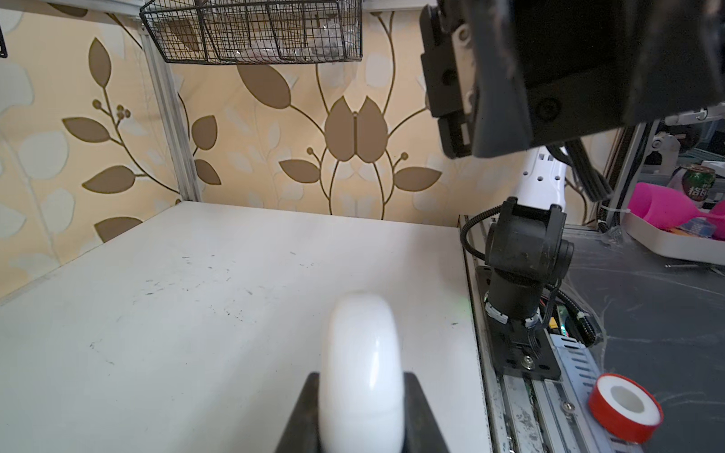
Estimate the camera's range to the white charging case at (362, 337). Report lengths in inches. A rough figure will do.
3 in

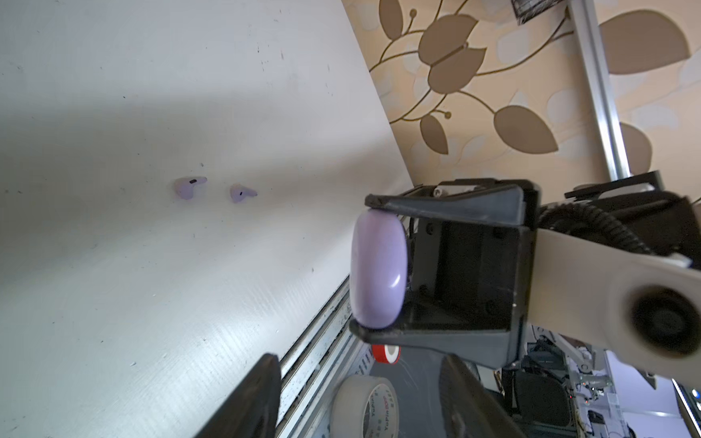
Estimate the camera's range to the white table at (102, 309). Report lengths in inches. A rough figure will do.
8 in

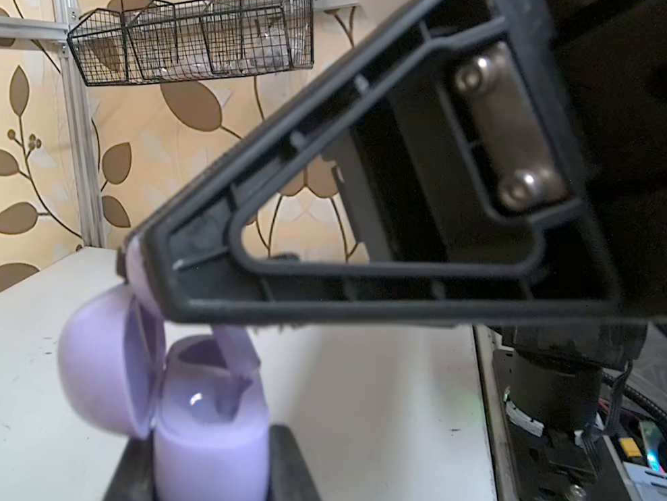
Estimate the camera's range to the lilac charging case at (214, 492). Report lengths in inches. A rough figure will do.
3 in

